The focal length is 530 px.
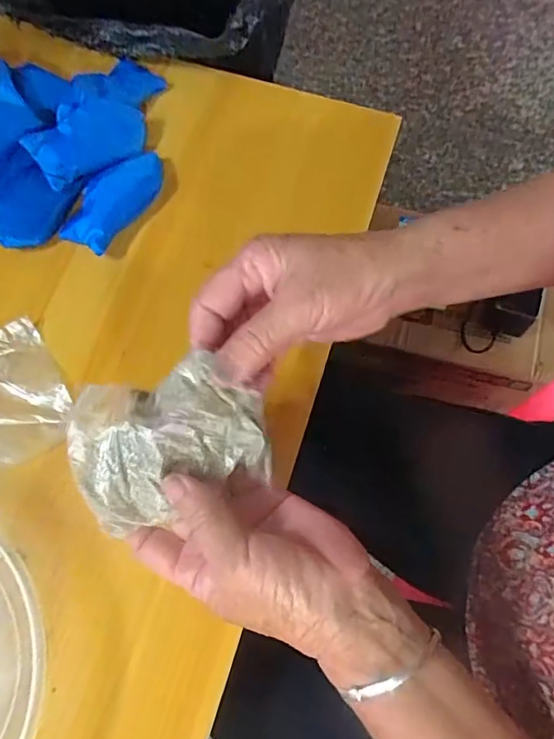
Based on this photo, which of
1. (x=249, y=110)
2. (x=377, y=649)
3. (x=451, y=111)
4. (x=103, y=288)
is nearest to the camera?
(x=377, y=649)

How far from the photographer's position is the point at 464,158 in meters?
1.134

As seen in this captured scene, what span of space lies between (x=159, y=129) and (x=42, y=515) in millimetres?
331

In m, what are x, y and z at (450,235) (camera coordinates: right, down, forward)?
(0.093, -0.070, 0.294)

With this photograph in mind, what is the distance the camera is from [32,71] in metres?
0.475

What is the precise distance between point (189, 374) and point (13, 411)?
16.5 cm

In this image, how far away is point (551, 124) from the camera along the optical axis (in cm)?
116.8

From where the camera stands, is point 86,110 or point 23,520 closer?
point 23,520

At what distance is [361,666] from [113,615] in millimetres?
166

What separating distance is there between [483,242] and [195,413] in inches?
7.08

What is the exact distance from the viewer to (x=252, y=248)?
0.291m

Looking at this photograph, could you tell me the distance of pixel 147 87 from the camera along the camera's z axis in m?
0.484

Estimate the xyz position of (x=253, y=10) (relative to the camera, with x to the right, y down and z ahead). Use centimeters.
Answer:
(-2.0, -29.3, 46.5)

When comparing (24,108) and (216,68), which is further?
(216,68)

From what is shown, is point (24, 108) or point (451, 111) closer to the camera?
point (24, 108)

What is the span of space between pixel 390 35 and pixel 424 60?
0.333 feet

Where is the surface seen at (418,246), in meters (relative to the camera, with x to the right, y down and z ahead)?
(0.074, -0.064, 0.289)

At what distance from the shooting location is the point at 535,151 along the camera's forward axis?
3.745 ft

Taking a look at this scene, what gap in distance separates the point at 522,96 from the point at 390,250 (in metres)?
1.149

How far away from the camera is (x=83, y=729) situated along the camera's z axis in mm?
295

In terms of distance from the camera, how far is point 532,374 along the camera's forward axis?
0.663 meters

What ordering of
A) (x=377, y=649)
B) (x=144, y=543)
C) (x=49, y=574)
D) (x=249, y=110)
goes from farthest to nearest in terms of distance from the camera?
1. (x=249, y=110)
2. (x=49, y=574)
3. (x=144, y=543)
4. (x=377, y=649)

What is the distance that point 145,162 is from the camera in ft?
1.459
